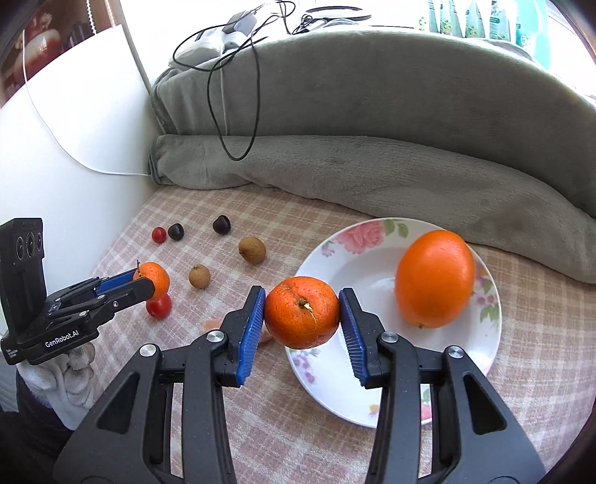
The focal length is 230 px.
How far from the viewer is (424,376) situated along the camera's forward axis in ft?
0.204

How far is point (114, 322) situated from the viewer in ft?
0.731

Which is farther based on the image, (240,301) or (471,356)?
(240,301)

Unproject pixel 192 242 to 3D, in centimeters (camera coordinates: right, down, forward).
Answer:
(-14.7, 1.0, 29.3)

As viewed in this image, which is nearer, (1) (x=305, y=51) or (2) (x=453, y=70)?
(2) (x=453, y=70)

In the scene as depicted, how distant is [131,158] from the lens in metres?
0.361

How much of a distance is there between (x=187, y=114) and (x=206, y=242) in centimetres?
25.2

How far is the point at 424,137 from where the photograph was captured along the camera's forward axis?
0.203 meters

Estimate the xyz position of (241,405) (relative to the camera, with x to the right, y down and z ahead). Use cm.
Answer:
(-4.9, 14.4, 15.0)

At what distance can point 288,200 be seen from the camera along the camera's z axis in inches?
12.00

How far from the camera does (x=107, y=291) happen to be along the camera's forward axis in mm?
128

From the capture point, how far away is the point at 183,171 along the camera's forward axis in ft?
1.217

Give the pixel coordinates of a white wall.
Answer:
(75,148)

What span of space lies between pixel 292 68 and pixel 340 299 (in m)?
0.244

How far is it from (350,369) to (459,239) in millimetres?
126

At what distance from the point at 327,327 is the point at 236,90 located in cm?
31.2

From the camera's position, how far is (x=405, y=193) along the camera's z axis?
0.224 meters

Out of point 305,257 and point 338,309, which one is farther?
point 305,257
